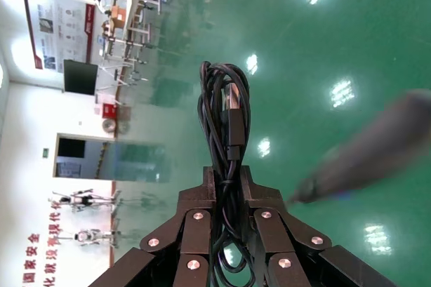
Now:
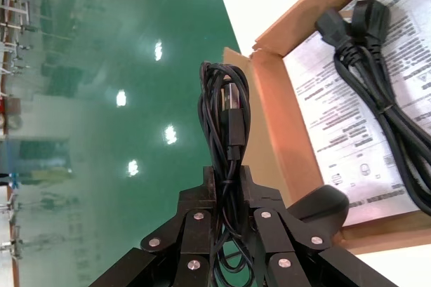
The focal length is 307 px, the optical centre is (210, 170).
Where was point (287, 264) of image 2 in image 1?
on the gripper
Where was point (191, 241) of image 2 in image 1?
on the gripper
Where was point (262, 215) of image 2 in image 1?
on the gripper
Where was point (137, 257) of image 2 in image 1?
on the gripper
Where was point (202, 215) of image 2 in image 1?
on the gripper
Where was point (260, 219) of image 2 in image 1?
on the gripper
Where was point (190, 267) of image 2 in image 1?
on the gripper
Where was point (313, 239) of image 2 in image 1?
on the gripper
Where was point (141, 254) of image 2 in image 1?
on the gripper
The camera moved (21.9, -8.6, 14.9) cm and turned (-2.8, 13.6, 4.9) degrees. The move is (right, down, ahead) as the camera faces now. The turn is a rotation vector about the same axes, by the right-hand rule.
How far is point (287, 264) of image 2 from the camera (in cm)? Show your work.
In image 1: it moves with the camera, so can't triangulate
Estimated depth: about 9.3 cm
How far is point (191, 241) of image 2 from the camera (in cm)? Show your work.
In image 1: it moves with the camera, so can't triangulate
Estimated depth: about 10.5 cm
